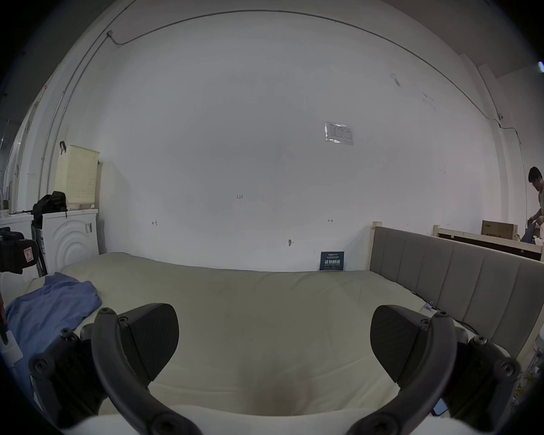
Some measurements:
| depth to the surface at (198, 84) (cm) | 102 |
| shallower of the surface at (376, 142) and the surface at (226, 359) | surface at (226, 359) |
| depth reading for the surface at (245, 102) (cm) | 105 |
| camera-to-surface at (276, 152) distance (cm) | 109 |
